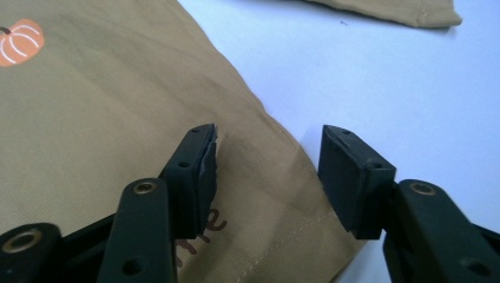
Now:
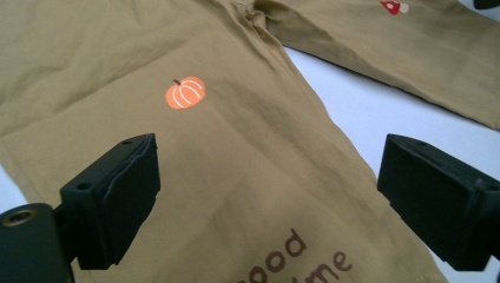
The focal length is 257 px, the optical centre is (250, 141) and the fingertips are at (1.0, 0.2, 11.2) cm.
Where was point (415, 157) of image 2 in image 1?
[334, 143]
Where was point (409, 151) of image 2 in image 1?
[332, 139]
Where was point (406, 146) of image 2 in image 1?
[332, 135]
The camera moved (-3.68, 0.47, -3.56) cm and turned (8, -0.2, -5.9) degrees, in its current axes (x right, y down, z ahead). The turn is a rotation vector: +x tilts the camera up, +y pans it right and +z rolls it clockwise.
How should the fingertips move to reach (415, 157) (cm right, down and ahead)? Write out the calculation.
In image 1: (334, 143)
Lens distortion: small
Without the rotation = (334, 143) rotated by (-8, 0.2, 5.9) degrees = (334, 188)
Shift in x = 334 - 415 = -81 px
Pixels from centre = 334 - 250 = 84 px
Depth = (focal length * move right - pixels from centre * move ahead) / shift = (257 * (-3.68) - 84 * (-3.56)) / (-81) = (-945.76 - (-299.04)) / (-81) = -646.72 / (-81) = 8.0 cm
Right of the camera = (x - centre x) * depth / focal length = (415 - 250) * 8.0 / 257 = 5.1 cm
Down from the camera = (y - centre y) * depth / focal length = (157 - 141) * 8.0 / 257 = 0.5 cm
From the fingertips = (right, down, depth) - fingertips = (5.1, 0.5, 8.0) - (1.0, 0.2, 11.2) = (4.1, 0.3, -3.2) cm
Between the fingers? maybe
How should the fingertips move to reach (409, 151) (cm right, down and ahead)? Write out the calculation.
In image 1: (332, 139)
Lens distortion: small
Without the rotation = (332, 139) rotated by (-8, 0.2, 5.9) degrees = (332, 184)
Shift in x = 332 - 409 = -77 px
Pixels from centre = 332 - 250 = 82 px
Depth = (focal length * move right - pixels from centre * move ahead) / shift = (257 * (-3.68) - 82 * (-3.56)) / (-77) = (-945.76 - (-291.92)) / (-77) = -653.84 / (-77) = 8.5 cm
Right of the camera = (x - centre x) * depth / focal length = (409 - 250) * 8.5 / 257 = 5.3 cm
Down from the camera = (y - centre y) * depth / focal length = (151 - 141) * 8.5 / 257 = 0.3 cm
From the fingertips = (right, down, depth) - fingertips = (5.3, 0.3, 8.5) - (1.0, 0.2, 11.2) = (4.3, 0.1, -2.7) cm
Between the fingers? maybe
